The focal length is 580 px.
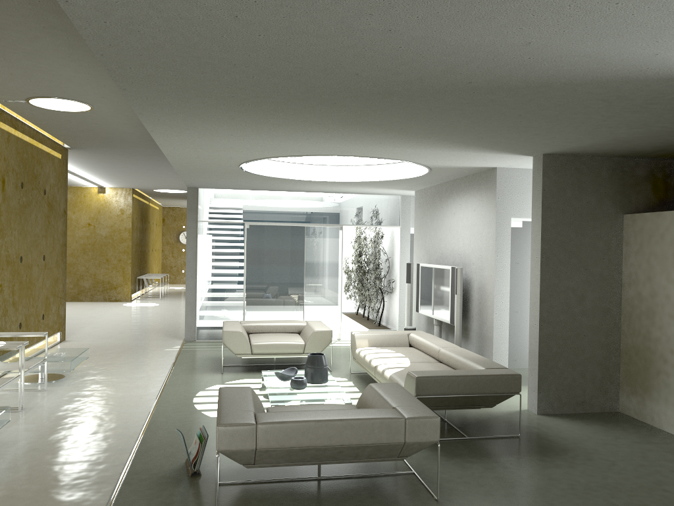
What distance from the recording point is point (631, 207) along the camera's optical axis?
6224 mm

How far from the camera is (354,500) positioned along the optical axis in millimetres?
3916

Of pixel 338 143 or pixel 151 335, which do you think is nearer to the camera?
pixel 338 143

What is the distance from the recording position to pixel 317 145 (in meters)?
5.78

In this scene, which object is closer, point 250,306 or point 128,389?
point 128,389

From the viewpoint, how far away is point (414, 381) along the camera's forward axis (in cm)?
516

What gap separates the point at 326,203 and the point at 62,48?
20.6 feet

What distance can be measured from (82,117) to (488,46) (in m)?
6.16

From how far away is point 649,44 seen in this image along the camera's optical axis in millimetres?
2818

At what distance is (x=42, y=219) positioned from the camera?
8.77 meters

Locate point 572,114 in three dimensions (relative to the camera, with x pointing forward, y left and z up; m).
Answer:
(4.30, -1.73, 1.01)

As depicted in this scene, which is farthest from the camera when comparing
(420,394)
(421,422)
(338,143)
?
(338,143)

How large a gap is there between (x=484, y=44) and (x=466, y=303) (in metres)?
5.38

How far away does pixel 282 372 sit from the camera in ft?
21.6

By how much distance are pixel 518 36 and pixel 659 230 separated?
150 inches

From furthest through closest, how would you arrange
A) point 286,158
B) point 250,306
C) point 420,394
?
point 250,306
point 286,158
point 420,394

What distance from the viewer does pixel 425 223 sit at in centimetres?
957

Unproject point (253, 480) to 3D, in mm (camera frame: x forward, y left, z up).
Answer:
(4185, 602, -1630)

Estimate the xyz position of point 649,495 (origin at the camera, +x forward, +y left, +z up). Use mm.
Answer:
(4094, -2195, -1696)

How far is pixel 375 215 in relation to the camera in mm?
10884

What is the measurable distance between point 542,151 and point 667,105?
1.97 metres

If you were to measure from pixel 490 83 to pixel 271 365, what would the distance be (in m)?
5.73

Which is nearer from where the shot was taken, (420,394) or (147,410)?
(420,394)
